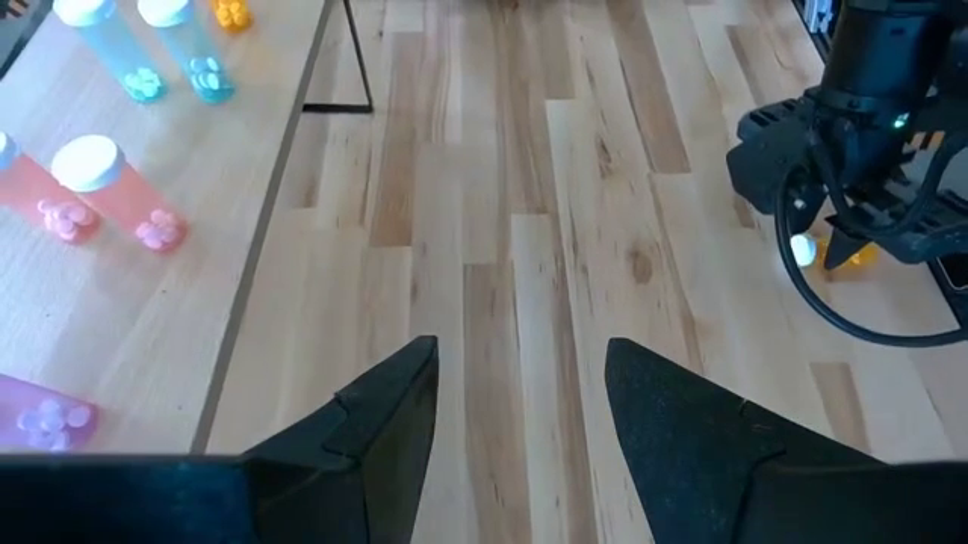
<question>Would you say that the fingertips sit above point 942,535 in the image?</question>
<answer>Yes.</answer>
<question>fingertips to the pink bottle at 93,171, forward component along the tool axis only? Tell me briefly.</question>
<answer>11.4 cm ahead.</answer>
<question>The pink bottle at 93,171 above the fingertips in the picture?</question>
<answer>Yes.</answer>
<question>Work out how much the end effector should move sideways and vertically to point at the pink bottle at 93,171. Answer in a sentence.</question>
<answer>The offset is 18.0 cm to the left and 2.7 cm up.</answer>
